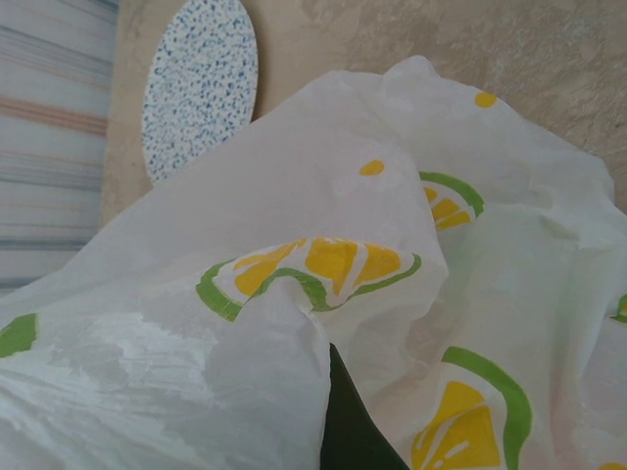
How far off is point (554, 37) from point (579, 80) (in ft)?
0.101

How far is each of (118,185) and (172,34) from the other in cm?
26.1

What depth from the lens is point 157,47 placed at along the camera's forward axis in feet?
1.813

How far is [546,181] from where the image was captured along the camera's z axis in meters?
0.211

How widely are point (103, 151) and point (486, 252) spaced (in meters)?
0.732

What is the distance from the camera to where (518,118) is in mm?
223

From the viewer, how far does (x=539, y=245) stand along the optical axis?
0.202 meters

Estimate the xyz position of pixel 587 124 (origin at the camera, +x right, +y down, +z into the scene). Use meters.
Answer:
(0.151, -0.059, 0.208)

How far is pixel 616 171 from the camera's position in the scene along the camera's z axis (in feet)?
0.654

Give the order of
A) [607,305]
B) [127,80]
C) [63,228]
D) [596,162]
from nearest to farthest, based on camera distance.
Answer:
[607,305] < [596,162] < [127,80] < [63,228]

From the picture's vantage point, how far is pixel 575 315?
0.187 metres

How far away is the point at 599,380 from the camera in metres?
0.180

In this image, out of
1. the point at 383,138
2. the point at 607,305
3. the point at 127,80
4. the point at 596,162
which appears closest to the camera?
the point at 607,305

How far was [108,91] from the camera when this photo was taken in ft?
2.347

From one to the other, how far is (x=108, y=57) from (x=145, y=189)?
0.324 metres

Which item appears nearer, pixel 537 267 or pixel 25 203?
pixel 537 267

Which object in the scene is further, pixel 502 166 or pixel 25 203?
pixel 25 203

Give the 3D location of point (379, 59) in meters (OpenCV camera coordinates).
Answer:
(0.053, -0.135, 0.299)

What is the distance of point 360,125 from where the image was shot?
25.3cm

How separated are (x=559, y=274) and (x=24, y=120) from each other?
777 millimetres

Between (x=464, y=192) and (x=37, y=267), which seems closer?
(x=464, y=192)

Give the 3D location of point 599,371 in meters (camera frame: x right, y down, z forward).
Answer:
(0.136, 0.066, 0.180)

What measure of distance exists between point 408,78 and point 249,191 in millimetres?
128
